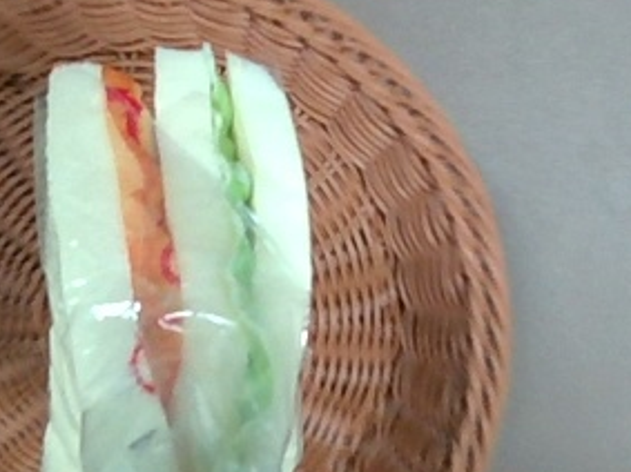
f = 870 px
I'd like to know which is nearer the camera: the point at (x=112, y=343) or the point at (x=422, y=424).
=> The point at (x=112, y=343).
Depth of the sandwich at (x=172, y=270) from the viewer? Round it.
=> 14 cm.
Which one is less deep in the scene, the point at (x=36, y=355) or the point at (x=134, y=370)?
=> The point at (x=134, y=370).
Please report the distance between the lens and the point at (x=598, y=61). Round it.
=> 35 cm.
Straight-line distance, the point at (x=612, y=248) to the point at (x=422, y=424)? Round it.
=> 11 cm.
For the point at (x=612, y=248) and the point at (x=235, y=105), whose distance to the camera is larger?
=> The point at (x=612, y=248).
